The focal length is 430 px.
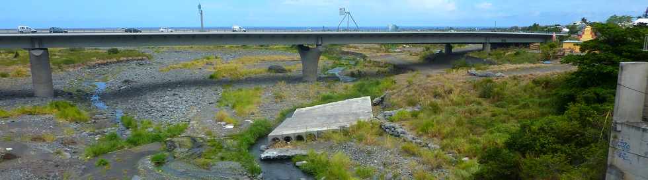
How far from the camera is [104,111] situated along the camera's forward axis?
31578mm

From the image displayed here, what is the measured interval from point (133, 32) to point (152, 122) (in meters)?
14.3

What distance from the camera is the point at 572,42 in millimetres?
54188

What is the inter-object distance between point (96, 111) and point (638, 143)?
32087mm

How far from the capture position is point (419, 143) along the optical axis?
21.2 m

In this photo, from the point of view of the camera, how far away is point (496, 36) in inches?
2511

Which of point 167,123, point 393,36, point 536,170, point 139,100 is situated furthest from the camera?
point 393,36

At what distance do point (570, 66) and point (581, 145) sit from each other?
3014 centimetres

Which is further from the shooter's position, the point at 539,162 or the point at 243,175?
the point at 243,175

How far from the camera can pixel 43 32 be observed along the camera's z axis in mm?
35344

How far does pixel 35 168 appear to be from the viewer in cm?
1792

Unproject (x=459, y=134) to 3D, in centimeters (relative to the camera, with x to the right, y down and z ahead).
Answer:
(678, 220, 2162)

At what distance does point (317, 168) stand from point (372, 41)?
108 feet

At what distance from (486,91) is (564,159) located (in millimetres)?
16995

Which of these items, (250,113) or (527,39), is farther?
(527,39)

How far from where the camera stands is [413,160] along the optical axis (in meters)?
19.1

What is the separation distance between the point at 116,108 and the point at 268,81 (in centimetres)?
1583

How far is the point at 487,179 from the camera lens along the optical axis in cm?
1359

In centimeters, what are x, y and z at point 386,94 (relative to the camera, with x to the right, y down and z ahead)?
(489, 39, 3378)

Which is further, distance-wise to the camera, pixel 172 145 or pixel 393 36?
pixel 393 36

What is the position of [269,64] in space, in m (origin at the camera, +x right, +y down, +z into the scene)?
(-7.75, -3.62, 61.28)

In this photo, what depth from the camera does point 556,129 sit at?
14398mm

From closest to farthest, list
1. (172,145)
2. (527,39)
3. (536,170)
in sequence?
(536,170)
(172,145)
(527,39)
